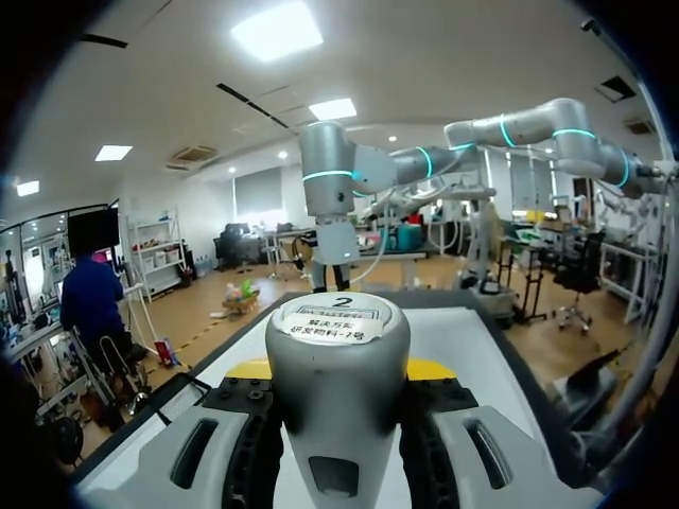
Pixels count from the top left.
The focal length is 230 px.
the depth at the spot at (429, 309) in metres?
Maybe 0.59 metres.

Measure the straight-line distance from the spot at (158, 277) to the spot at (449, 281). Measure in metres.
That's roughly 5.26 metres.

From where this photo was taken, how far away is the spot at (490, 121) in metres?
It's 0.43 metres away.

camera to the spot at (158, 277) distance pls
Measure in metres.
Estimated at 3.40 metres.

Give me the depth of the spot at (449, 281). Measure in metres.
Estimated at 2.89 metres.

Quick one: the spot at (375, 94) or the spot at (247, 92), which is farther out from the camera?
The spot at (375, 94), by depth.

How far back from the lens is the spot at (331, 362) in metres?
That's 0.06 metres.

